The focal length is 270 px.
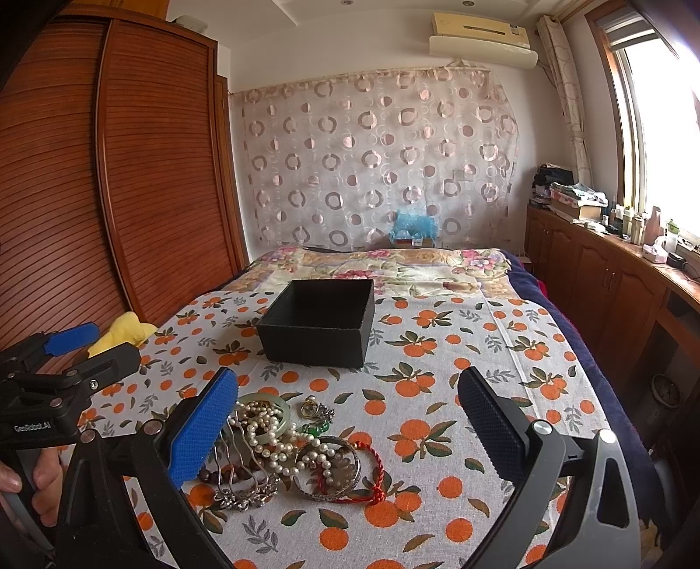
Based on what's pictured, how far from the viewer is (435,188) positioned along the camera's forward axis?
76.18 inches

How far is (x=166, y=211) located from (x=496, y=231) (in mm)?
2220

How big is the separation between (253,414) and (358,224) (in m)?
2.05

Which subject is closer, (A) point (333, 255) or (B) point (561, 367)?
(B) point (561, 367)

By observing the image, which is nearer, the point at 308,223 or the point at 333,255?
the point at 333,255

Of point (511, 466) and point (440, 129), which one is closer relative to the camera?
point (511, 466)

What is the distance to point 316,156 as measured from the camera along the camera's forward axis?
1.96 meters

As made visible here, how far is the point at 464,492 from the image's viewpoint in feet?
0.52

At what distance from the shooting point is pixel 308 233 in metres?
2.27

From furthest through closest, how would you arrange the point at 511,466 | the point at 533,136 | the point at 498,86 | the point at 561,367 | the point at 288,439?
1. the point at 533,136
2. the point at 498,86
3. the point at 561,367
4. the point at 288,439
5. the point at 511,466

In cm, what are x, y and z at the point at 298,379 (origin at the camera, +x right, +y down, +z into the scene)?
(-5.9, 9.8, 30.2)

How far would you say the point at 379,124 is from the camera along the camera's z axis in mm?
1766

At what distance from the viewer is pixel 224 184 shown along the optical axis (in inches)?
49.54

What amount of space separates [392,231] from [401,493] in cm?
207.2

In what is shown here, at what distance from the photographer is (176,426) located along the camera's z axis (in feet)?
0.21

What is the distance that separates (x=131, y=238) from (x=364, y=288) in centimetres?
90.7

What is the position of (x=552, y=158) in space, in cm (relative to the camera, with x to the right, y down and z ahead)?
(167.9, -112.6, 152.8)

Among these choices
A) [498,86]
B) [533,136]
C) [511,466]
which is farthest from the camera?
[533,136]

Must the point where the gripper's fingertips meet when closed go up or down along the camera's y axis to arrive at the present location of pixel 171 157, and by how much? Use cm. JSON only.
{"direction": "up", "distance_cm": 63.0}

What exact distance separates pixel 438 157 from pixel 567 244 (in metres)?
1.14

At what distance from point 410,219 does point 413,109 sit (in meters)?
0.90

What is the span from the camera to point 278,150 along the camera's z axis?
1.97 metres

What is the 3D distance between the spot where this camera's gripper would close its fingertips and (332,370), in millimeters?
191

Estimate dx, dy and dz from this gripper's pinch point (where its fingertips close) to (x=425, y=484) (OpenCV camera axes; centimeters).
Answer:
(6.1, 11.8, 4.4)

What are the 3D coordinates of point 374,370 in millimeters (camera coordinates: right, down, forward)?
(31, 87, 307)

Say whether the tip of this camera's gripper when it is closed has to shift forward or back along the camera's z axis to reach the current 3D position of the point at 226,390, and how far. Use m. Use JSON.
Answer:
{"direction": "back", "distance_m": 0.032}

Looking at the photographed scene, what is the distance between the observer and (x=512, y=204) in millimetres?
1797
